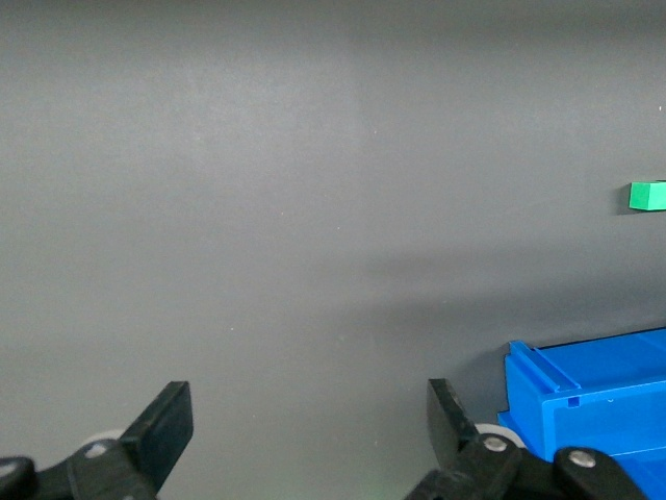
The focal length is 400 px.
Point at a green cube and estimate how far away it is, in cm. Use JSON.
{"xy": [646, 195], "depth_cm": 52.7}
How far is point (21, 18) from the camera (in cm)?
49.4
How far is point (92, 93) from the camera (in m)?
0.514
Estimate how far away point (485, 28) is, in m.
0.504
